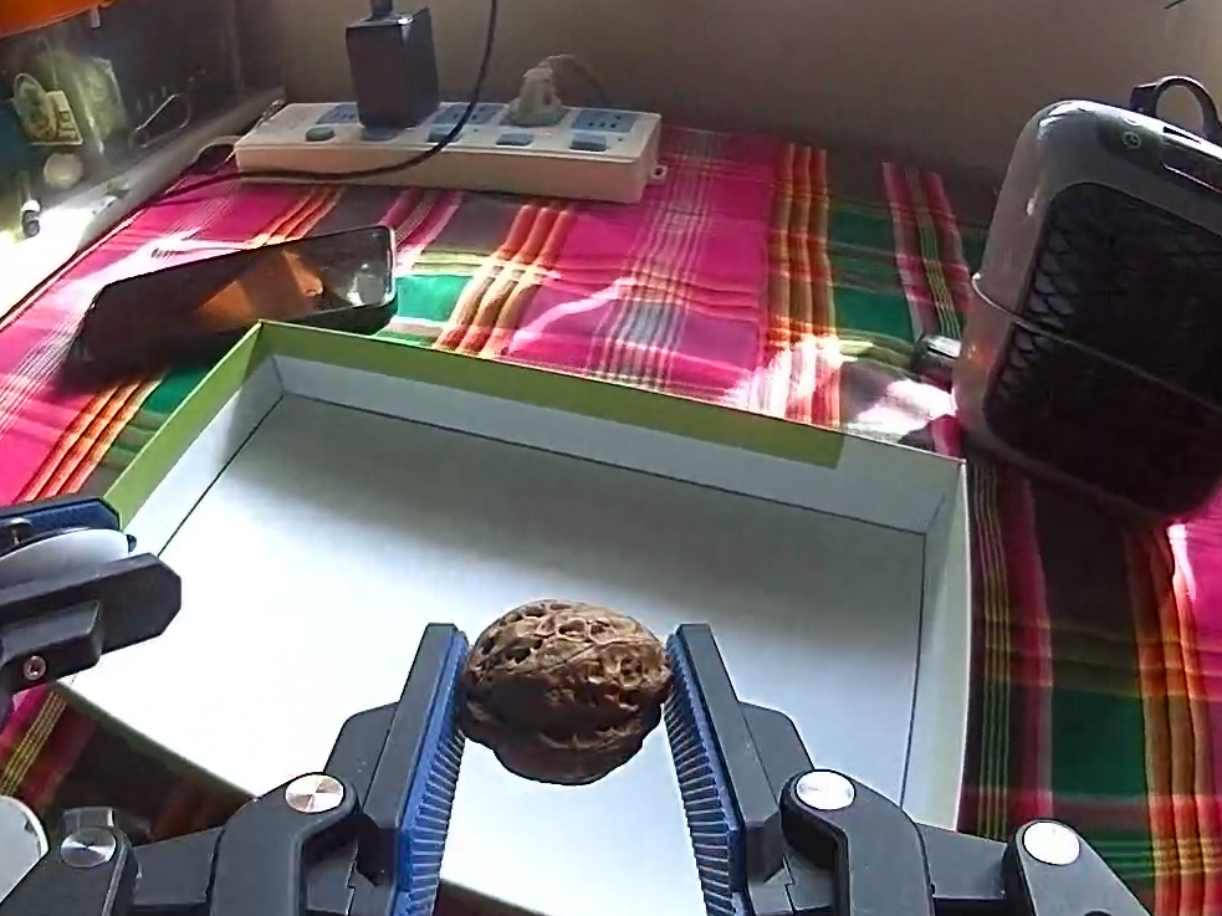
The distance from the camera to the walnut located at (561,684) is 10.2 centimetres.
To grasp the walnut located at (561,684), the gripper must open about 2.9 centimetres.
